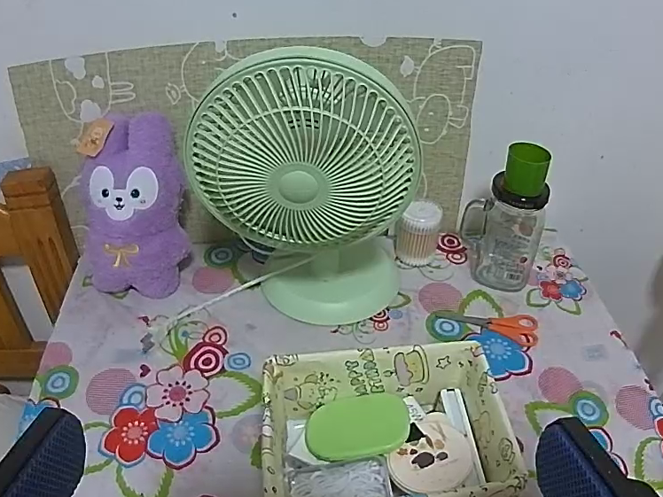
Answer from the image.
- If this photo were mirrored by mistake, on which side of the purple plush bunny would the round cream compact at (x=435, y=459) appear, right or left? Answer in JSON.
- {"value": "left"}
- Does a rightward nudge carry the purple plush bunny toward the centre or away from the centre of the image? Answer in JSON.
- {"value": "toward the centre"}
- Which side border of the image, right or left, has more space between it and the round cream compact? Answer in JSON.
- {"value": "left"}
